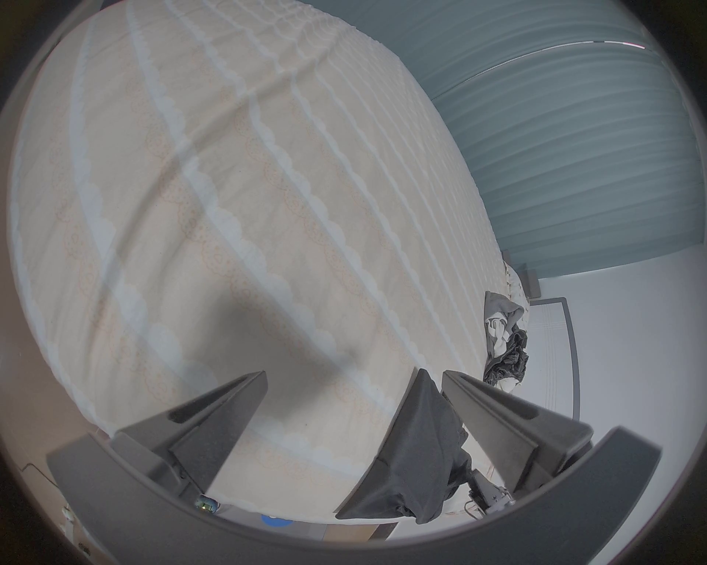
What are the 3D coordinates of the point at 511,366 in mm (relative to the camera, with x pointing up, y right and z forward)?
(-265, 504, 465)

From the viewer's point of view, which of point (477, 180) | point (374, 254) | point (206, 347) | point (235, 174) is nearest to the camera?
point (206, 347)

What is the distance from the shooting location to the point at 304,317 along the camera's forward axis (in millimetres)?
141

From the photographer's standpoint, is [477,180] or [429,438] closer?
[429,438]

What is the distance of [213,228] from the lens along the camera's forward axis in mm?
104

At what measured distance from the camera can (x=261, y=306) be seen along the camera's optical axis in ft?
0.397

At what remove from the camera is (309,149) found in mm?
166

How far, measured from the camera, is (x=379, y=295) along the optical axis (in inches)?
7.94

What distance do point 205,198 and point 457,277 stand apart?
43.0 centimetres

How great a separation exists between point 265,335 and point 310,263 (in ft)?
0.213

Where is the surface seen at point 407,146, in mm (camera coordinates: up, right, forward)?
(274, 113, 329)

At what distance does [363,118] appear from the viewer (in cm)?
24.3

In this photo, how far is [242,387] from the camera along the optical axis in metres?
0.066

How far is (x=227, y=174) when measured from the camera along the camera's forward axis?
112mm

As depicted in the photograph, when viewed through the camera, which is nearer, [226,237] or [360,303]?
[226,237]

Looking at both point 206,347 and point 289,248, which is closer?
point 206,347

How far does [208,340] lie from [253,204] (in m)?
0.097

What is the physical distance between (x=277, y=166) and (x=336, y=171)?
69mm

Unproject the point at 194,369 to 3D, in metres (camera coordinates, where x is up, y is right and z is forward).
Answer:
(-0.050, -0.091, 0.086)

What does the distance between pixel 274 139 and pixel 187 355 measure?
0.182 meters

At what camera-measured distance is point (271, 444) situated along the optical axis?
0.339ft

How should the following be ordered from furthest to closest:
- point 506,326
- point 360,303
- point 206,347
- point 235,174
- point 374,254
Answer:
1. point 506,326
2. point 374,254
3. point 360,303
4. point 235,174
5. point 206,347

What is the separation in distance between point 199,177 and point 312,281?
114 mm
